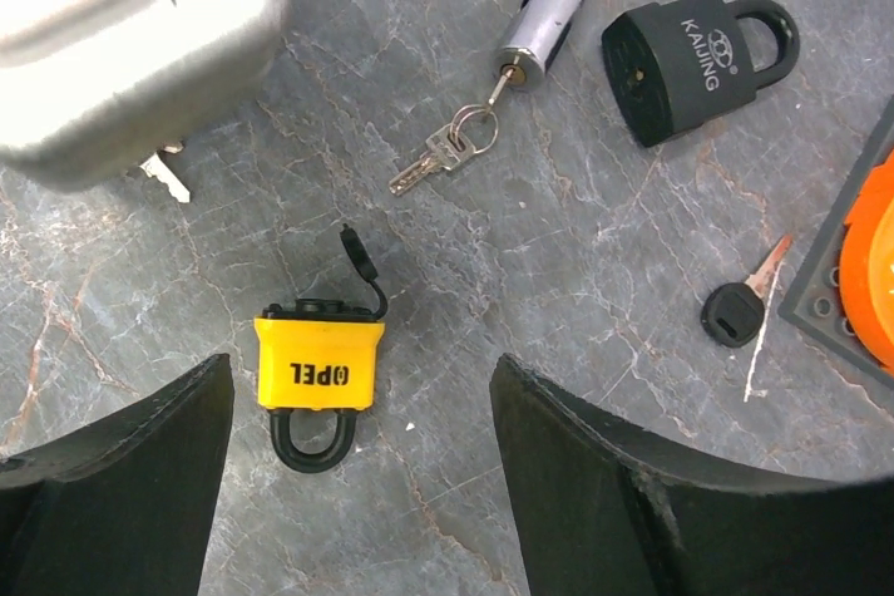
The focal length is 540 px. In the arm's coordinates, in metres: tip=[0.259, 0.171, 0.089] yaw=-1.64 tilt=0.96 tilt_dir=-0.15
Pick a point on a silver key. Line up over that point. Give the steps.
Silver key: pixel (447, 156)
Going straight down, the gripper lands at: (347, 357)
Gap right in the image ≈ 0.044 m
Gap up in the image ≈ 0.086 m
Image right, in the arm's axes = (cos(yaw), sin(yaw)) = (cos(-1.64), sin(-1.64)) = (-0.069, -0.998)
Image up, in the arm's axes = (-sin(yaw), cos(yaw)) = (0.998, -0.069)
Move = gap right · image right + gap up · image up = 0.044 · (-0.069, -0.998) + 0.086 · (0.998, -0.069) = (0.083, -0.050) m
Target = tip + move = (0.259, 0.171) + (0.083, -0.050) = (0.342, 0.121) m
Distance to move = √(0.083² + (-0.050)²) = 0.097 m
Lined up to begin with (within 0.02 m)? 0.097 ≥ 0.02, so no
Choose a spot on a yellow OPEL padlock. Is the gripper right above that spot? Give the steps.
Yellow OPEL padlock: pixel (317, 335)
Going straight down, the gripper lands at: (347, 357)
Gap right in the image ≈ -0.012 m
Gap up in the image ≈ 0.008 m
Image right, in the arm's axes = (cos(yaw), sin(yaw)) = (cos(-1.64), sin(-1.64)) = (-0.069, -0.998)
Image up, in the arm's axes = (-sin(yaw), cos(yaw)) = (0.998, -0.069)
Move = gap right · image right + gap up · image up = -0.012 · (-0.069, -0.998) + 0.008 · (0.998, -0.069) = (0.009, 0.011) m
Target = tip + move = (0.259, 0.171) + (0.009, 0.011) = (0.268, 0.182) m
Distance to move = √(0.009² + 0.011²) = 0.014 m
Lined up (within 0.02 m)? 0.014 < 0.02, so yes
